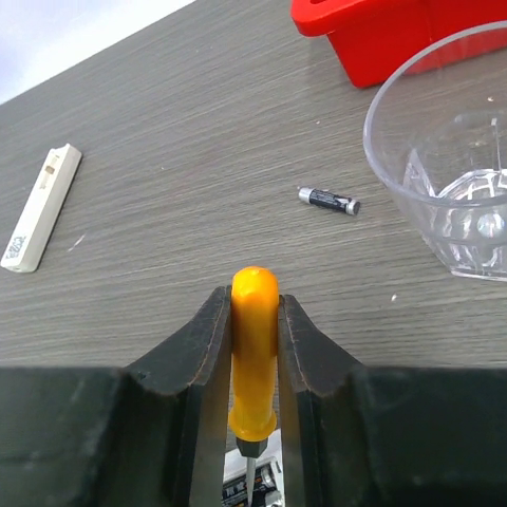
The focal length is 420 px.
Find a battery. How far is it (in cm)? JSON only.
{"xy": [320, 198], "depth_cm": 26.5}
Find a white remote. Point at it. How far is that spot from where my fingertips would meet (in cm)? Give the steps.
Where the fingertips would meet: at (254, 303), depth: about 14.9 cm
White remote: at (34, 227), depth: about 41.3 cm
Forward = object depth - fingertip depth = 41.3 - 14.9 = 26.4 cm
Right of the fingertips: about -22.6 cm
Down from the fingertips: about -4.4 cm
Distance = sqrt(forward^2 + right^2 + down^2) = sqrt(26.4^2 + (-22.6)^2 + (-4.4)^2) = 35.0 cm
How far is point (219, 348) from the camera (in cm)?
9.3
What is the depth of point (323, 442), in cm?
4.6
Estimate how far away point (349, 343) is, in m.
0.225
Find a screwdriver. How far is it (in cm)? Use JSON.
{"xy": [255, 298], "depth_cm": 12.2}
